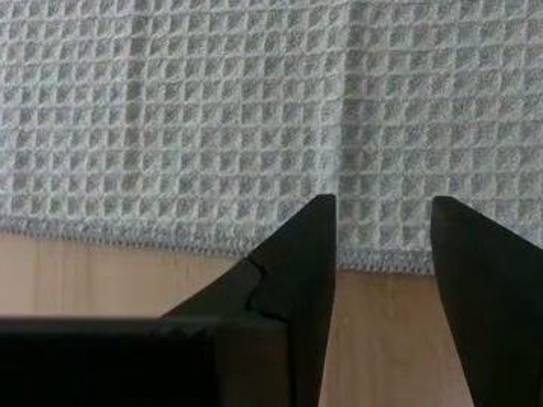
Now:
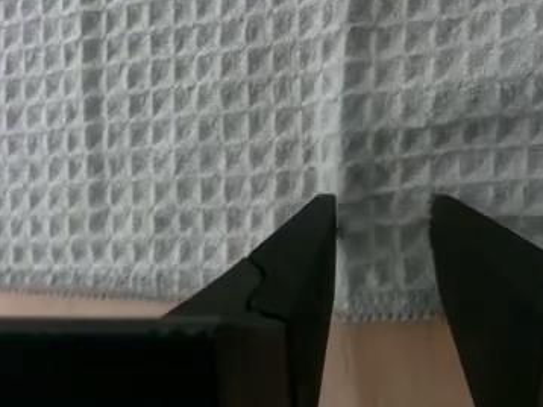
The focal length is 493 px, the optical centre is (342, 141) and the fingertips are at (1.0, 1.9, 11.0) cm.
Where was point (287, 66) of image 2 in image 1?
[294, 72]
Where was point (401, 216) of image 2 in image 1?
[382, 194]
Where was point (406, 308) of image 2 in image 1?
[379, 262]
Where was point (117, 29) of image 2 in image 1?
[161, 32]
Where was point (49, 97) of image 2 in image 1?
[96, 80]
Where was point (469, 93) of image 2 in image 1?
[431, 107]
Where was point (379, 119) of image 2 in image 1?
[368, 118]
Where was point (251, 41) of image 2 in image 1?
[268, 51]
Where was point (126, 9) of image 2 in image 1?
[170, 18]
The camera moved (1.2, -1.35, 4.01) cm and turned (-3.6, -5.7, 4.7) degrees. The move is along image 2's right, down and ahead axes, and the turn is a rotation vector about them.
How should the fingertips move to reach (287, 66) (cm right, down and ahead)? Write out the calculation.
In image 1: (294, 72)
Lens distortion: small
Corrected for the turn = (294, 72) rotated by (3.6, 5.7, -4.7) degrees = (336, 43)
Disparity in x = 336 - 287 = 49 px
Pixels from centre = 336 - 342 = -6 px
Depth = (focal length * move right - pixels from centre * move ahead) / disparity = (493 * 1.2 - (-6) * 4.01) / 49 = (591.6 - (-24.06)) / 49 = 615.66 / 49 = 12.6 cm
Right of the camera = (x - centre x) * depth / focal length = (287 - 342) * 12.6 / 493 = -1.4 cm
Down from the camera = (y - centre y) * depth / focal length = (66 - 141) * 12.6 / 493 = -1.9 cm
From the fingertips = (right, down, depth) - fingertips = (-1.4, -1.9, 12.6) - (1.0, 1.9, 11.0) = (-2.4, -3.8, 1.6) cm
Between the fingers? no
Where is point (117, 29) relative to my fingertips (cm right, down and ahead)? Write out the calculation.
In image 1: (161, 32)
Lens distortion: small
Corrected for the turn = (161, 32) rotated by (3.6, 5.7, -4.7) degrees = (203, 16)
Disparity in x = 203 - 117 = 86 px
Pixels from centre = 203 - 342 = -139 px
Depth = (focal length * move right - pixels from centre * move ahead) / disparity = (493 * 1.2 - (-139) * 4.01) / 86 = (591.6 - (-557.39)) / 86 = 1148.99 / 86 = 13.4 cm
Right of the camera = (x - centre x) * depth / focal length = (117 - 342) * 13.4 / 493 = -6.1 cm
Down from the camera = (y - centre y) * depth / focal length = (29 - 141) * 13.4 / 493 = -3.0 cm
From the fingertips = (right, down, depth) - fingertips = (-6.1, -3.0, 13.4) - (1.0, 1.9, 11.0) = (-7.1, -4.9, 2.4) cm
Between the fingers? no
